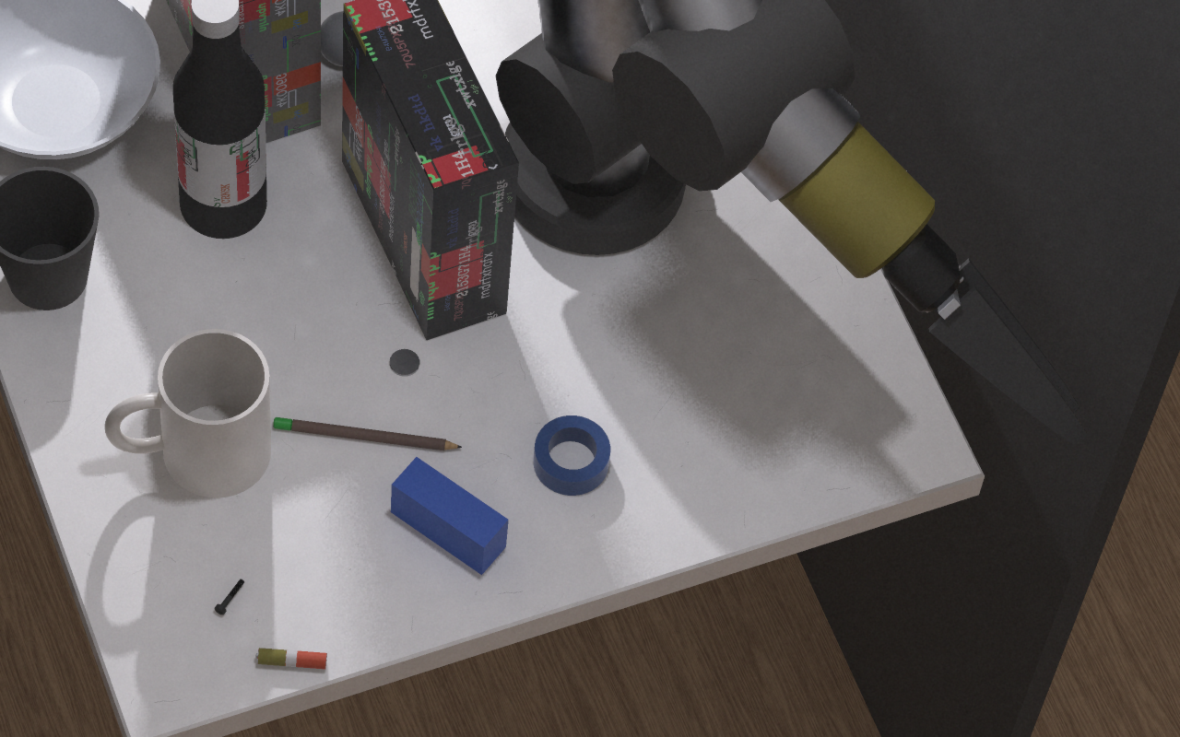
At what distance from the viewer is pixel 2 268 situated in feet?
8.169

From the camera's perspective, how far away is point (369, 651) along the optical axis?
240.6cm

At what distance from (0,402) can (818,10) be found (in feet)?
4.471

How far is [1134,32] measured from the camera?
2.296m

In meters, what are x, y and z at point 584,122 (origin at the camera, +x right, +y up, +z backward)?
(-0.003, 0.160, -2.437)

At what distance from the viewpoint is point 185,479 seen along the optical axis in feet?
8.025

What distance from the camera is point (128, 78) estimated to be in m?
2.602

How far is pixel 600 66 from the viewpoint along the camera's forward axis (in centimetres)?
243.4

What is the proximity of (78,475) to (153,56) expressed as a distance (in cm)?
31.2

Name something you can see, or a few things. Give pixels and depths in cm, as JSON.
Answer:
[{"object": "battery", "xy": [291, 658], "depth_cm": 239.0}, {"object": "bolt", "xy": [229, 598], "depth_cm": 241.3}]

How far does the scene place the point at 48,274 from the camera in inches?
97.11

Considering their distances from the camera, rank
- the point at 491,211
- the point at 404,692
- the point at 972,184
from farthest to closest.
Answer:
the point at 404,692
the point at 972,184
the point at 491,211

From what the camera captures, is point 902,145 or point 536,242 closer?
point 536,242

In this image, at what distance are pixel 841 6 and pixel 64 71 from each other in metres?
0.589

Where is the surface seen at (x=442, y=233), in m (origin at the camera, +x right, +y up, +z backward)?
(-0.096, 0.087, -2.416)

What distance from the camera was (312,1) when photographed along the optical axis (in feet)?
8.136

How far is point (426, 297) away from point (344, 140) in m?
0.149

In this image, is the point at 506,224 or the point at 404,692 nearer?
the point at 506,224
